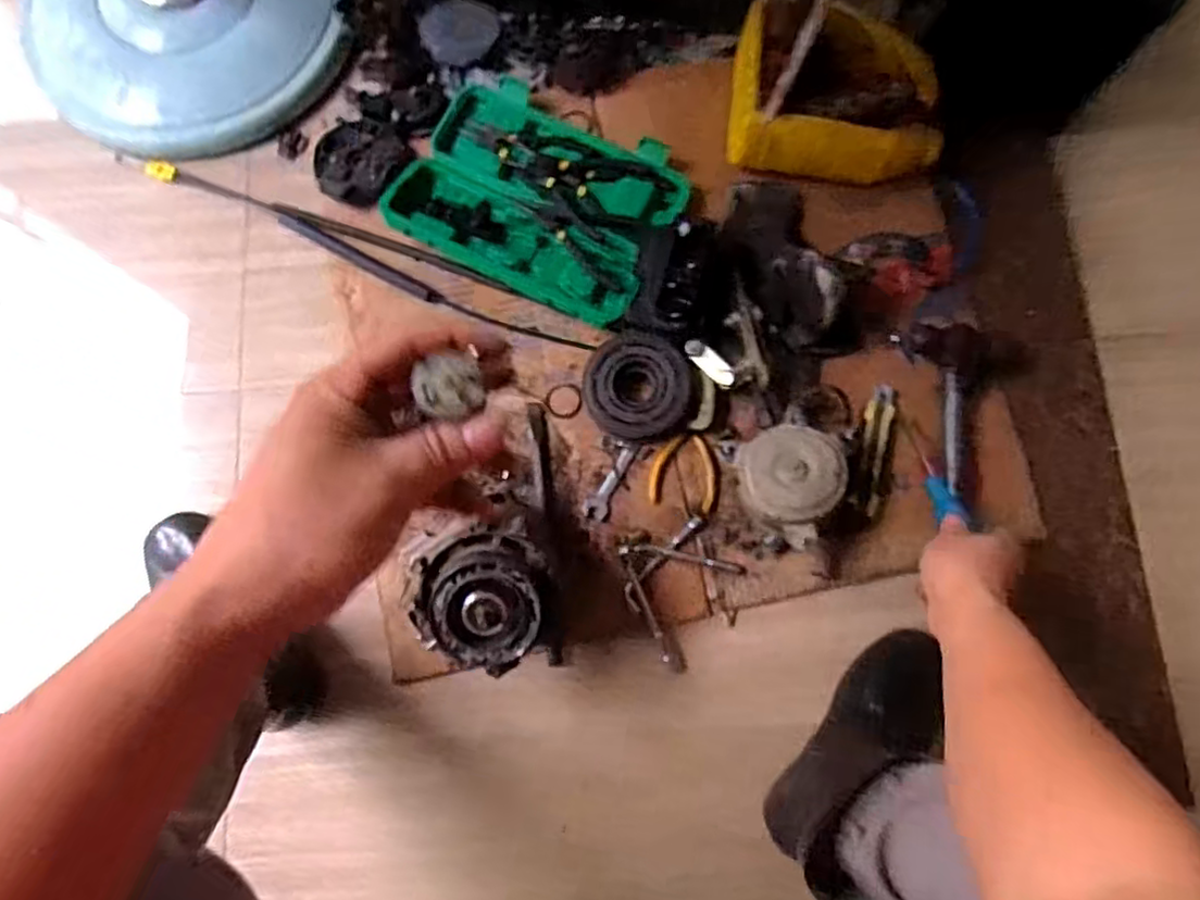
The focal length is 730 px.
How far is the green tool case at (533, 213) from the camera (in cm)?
82.2
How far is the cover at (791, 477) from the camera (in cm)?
73.2
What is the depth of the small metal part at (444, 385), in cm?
28.5
